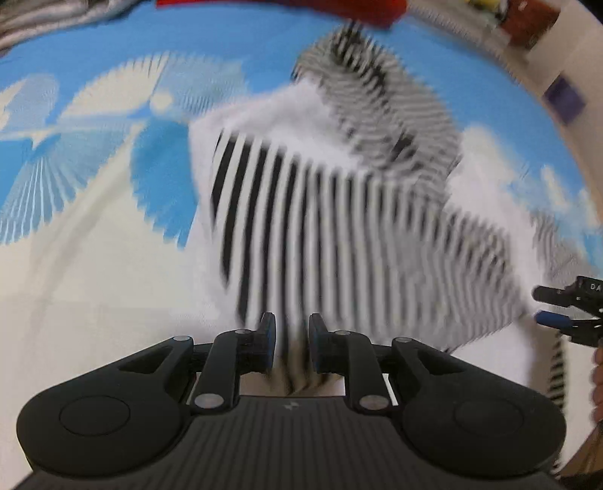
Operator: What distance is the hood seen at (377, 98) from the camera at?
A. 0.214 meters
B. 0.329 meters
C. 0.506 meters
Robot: B
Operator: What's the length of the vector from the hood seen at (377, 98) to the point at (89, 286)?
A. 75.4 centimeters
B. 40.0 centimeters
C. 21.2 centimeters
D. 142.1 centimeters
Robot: B
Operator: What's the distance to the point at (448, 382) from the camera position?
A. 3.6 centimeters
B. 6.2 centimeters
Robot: B
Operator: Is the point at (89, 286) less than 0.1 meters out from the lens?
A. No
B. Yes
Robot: A
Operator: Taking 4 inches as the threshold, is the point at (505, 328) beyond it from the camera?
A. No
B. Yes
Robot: B
